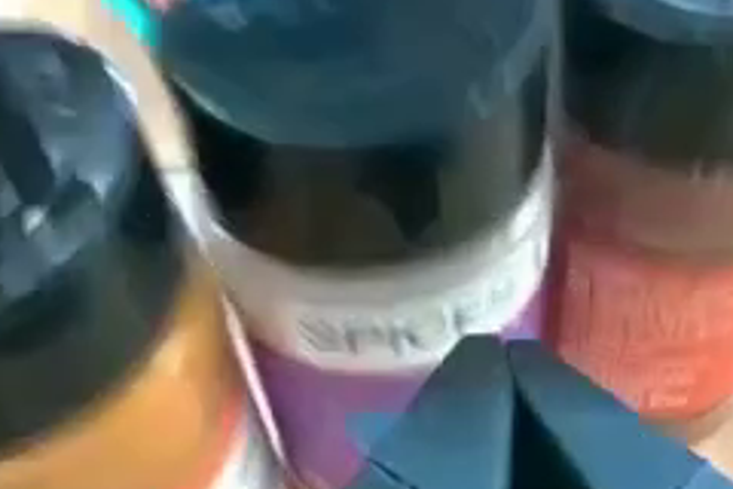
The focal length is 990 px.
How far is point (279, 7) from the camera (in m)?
0.11
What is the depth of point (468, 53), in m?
0.10
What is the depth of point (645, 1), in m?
0.12
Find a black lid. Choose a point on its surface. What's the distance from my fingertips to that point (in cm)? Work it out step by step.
Where the fingertips would meet: pixel (508, 380), depth ~ 10.9 cm
Black lid: pixel (355, 32), depth ~ 10.3 cm
Ahead = object depth - fingertip depth = 10.3 - 10.9 = -0.6 cm
Right of the fingertips ~ -1.6 cm
Down from the fingertips ~ -3.7 cm
Total distance = sqrt(ahead**2 + right**2 + down**2) = sqrt((-0.6)**2 + (-1.6)**2 + (-3.7)**2) = 4.1 cm
